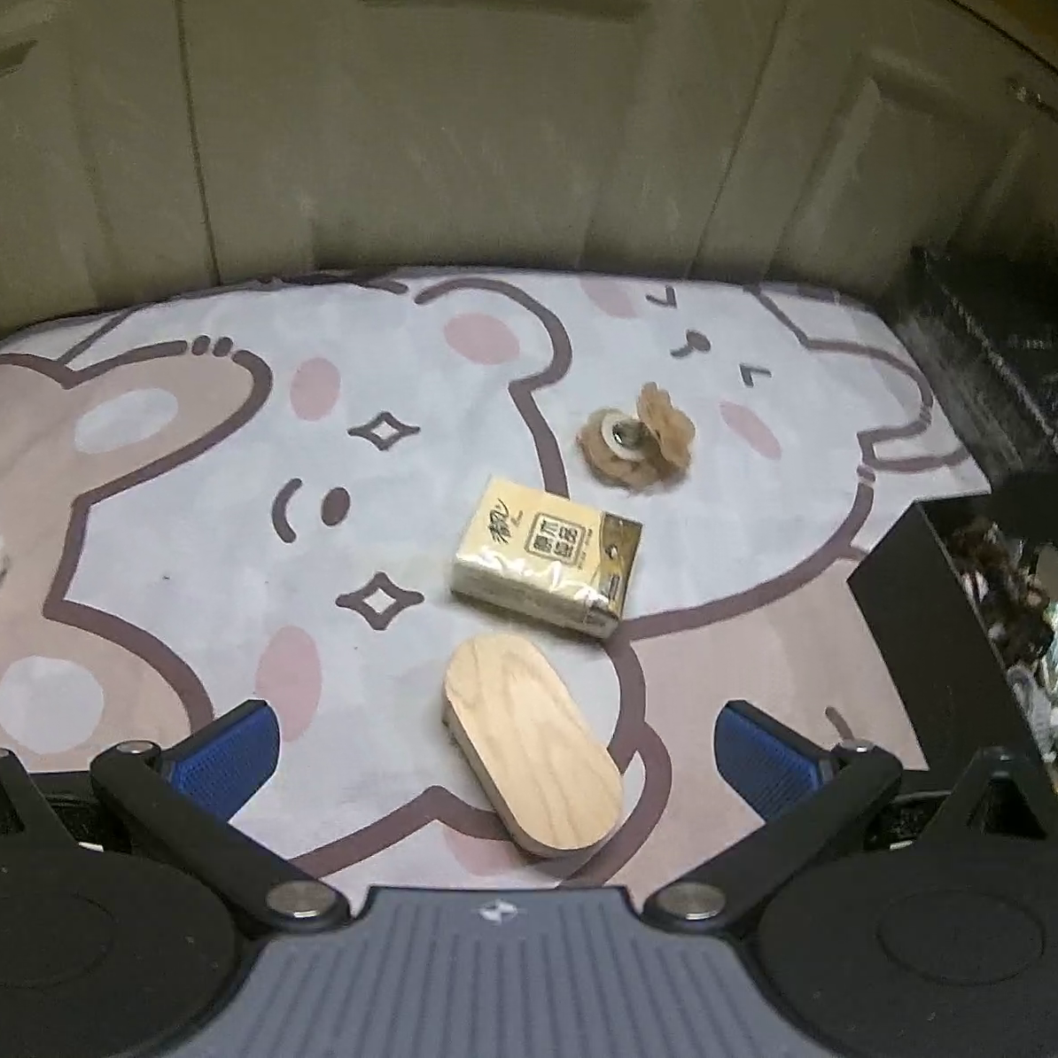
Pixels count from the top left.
The camera is separated from the black box by 10.1 inches.
The yellow tissue pack has a width of 2.8 inches.
The vector from the yellow tissue pack at 554,560 to the black box at 943,664 has a length of 7.6 inches.
